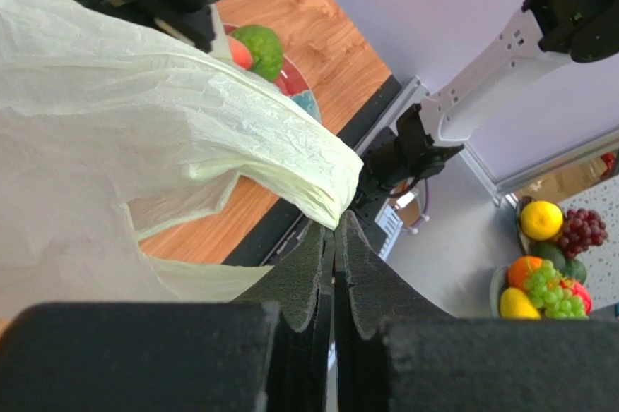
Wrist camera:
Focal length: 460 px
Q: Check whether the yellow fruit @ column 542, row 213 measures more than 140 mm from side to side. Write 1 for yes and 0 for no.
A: 0
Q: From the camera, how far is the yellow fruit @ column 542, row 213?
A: 35.2 in from the camera.
